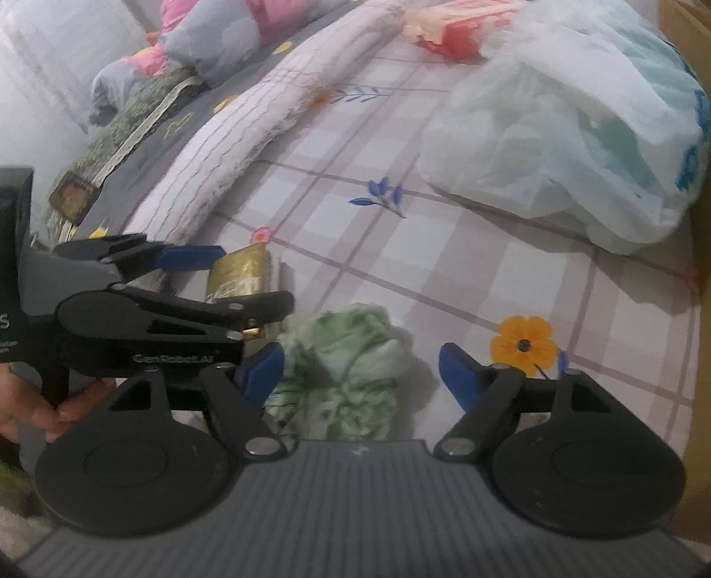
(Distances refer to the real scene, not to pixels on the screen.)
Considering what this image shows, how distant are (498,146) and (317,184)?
0.164 metres

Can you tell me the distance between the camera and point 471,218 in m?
0.215

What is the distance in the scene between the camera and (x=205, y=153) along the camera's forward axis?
0.282m

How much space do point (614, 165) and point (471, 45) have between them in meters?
0.299

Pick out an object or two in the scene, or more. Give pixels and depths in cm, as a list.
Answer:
- green cloth wad [344, 362]: 13.3 cm

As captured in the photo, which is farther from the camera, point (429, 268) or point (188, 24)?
point (188, 24)

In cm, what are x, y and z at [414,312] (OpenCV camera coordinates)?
(3.0, 2.4, 19.6)

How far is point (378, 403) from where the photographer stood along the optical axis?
0.129 m

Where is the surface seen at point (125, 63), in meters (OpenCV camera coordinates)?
(-0.704, -0.616, 0.645)

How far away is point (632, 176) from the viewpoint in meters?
0.110

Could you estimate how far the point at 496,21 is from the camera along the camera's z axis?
0.961 ft

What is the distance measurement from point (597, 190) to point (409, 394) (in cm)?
14.3

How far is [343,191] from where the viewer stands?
10.59 inches

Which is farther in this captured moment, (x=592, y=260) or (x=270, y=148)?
(x=270, y=148)

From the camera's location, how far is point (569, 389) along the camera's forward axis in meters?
0.070

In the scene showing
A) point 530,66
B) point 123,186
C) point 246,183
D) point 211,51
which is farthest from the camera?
point 211,51

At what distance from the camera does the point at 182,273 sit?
27.7 cm

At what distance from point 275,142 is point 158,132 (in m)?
0.311
